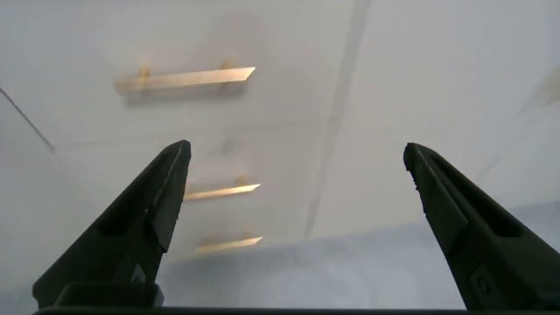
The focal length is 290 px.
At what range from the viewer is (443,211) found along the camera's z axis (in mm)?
96

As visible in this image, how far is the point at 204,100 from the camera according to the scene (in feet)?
1.203

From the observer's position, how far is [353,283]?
2.538 ft

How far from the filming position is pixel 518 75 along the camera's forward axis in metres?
0.448

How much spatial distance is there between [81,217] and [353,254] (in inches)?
26.58

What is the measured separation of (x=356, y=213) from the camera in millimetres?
735

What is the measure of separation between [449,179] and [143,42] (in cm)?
30.3

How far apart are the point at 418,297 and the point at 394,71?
655 mm

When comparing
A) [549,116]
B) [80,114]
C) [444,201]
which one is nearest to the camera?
[444,201]

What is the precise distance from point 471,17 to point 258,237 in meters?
0.603

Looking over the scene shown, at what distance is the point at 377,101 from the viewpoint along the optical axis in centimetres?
43.2

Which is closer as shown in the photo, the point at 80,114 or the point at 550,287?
the point at 550,287

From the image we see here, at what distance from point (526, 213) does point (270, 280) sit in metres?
0.833

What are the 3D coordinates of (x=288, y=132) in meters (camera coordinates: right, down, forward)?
(0.017, -0.037, 0.445)

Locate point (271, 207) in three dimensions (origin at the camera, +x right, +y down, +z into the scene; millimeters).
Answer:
(-13, 112, 612)

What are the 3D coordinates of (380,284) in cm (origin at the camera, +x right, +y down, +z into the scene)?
(28.2, 35.5, 77.3)

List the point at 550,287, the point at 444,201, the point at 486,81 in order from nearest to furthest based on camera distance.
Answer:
the point at 550,287 < the point at 444,201 < the point at 486,81

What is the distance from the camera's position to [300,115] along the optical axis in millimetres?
424

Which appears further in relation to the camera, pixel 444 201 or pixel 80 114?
pixel 80 114

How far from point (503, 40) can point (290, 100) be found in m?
0.302

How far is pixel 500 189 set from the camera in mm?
777

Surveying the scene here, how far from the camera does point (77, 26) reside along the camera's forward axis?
0.267 m

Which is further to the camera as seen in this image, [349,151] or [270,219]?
[270,219]
